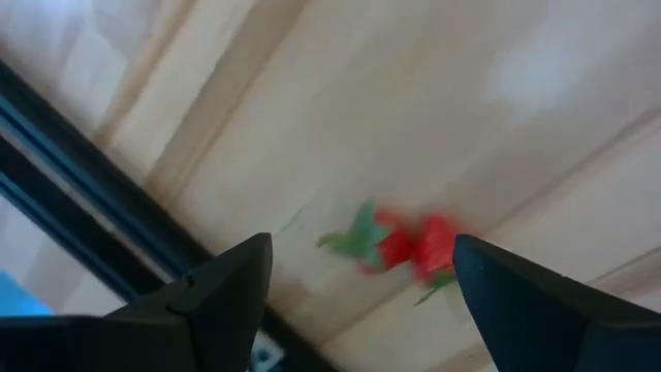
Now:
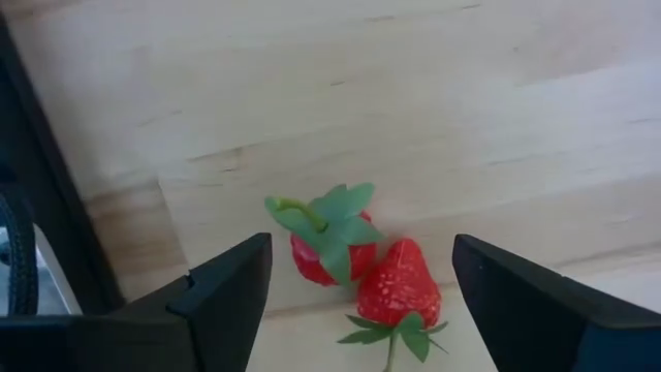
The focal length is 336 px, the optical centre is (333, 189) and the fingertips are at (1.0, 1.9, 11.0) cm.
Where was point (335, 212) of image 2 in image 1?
[360, 225]
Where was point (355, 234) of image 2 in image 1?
[377, 232]
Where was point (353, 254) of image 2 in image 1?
[385, 247]
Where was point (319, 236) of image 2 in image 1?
[357, 247]
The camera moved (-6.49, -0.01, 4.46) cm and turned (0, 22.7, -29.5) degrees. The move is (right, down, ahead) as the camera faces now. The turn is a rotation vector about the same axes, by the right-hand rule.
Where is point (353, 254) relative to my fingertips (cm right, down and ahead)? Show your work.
In image 1: (385, 247)
Lens distortion: small
Without the rotation = (385, 247) rotated by (0, -22.7, 29.5) degrees = (219, 233)
Shift in x = 219 - 353 = -134 px
Pixels from centre = 219 - 333 = -114 px
Depth = (focal length * move right - pixels from centre * move ahead) / shift = (336 * (-6.49) - (-114) * 4.46) / (-134) = (-2180.64 - (-508.44)) / (-134) = -1672.2 / (-134) = 12.5 cm
Right of the camera = (x - centre x) * depth / focal length = (353 - 333) * 12.5 / 336 = 0.7 cm
Down from the camera = (y - centre y) * depth / focal length = (254 - 189) * 12.5 / 336 = 2.4 cm
From the fingertips = (right, down, depth) - fingertips = (0.7, 2.4, 12.5) - (1.0, 1.9, 11.0) = (-0.3, 0.5, 1.5) cm
Would closing now pinch that exact spot? maybe
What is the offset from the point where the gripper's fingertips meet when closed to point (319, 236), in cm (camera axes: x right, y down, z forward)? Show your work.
In image 1: (357, 247)
Lens distortion: small
Without the rotation = (357, 247) rotated by (0, -22.7, 29.5) degrees = (191, 220)
Shift in x = 191 - 319 = -128 px
Pixels from centre = 191 - 333 = -142 px
Depth = (focal length * move right - pixels from centre * move ahead) / shift = (336 * (-6.49) - (-142) * 4.46) / (-128) = (-2180.64 - (-633.32)) / (-128) = -1547.32 / (-128) = 12.1 cm
Right of the camera = (x - centre x) * depth / focal length = (319 - 333) * 12.1 / 336 = -0.5 cm
Down from the camera = (y - centre y) * depth / focal length = (236 - 189) * 12.1 / 336 = 1.7 cm
From the fingertips = (right, down, depth) - fingertips = (-0.5, 1.7, 12.1) - (1.0, 1.9, 11.0) = (-1.5, -0.2, 1.1) cm
Would closing now pinch that exact spot? maybe
